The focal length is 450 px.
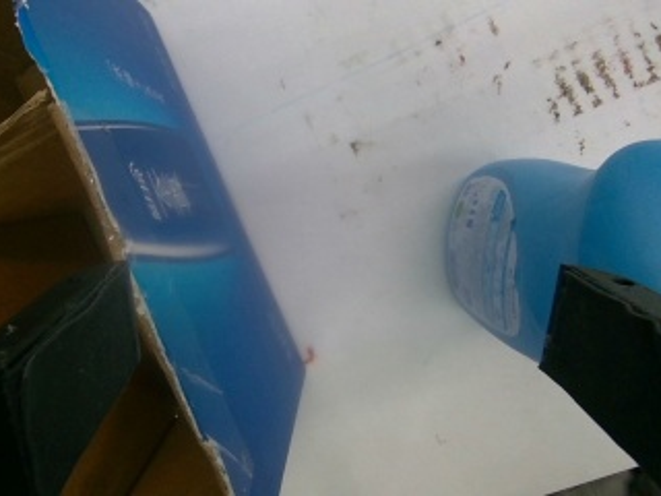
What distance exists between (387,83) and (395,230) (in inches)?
3.46

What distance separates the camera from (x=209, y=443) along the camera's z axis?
0.128 m

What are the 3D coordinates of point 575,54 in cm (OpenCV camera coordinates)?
(14.0, -11.1, 26.9)

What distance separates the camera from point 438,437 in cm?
30.0

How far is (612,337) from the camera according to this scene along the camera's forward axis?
0.082 m

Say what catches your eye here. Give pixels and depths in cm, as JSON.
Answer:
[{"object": "bottle", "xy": [525, 242], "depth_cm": 16.4}, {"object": "carton", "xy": [166, 207], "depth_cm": 16.3}]

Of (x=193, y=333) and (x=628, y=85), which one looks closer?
(x=193, y=333)

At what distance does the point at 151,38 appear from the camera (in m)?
0.244

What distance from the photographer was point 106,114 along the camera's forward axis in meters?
0.142

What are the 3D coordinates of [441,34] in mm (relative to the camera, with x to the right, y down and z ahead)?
(64, -125, 267)

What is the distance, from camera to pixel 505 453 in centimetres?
30.2

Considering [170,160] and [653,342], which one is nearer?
[653,342]

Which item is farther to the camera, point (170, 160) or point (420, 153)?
point (420, 153)

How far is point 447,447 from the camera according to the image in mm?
301

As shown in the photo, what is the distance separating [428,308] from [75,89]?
229 millimetres

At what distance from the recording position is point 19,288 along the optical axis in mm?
199

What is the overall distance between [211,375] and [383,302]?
0.159 m

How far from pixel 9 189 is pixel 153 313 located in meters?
0.090
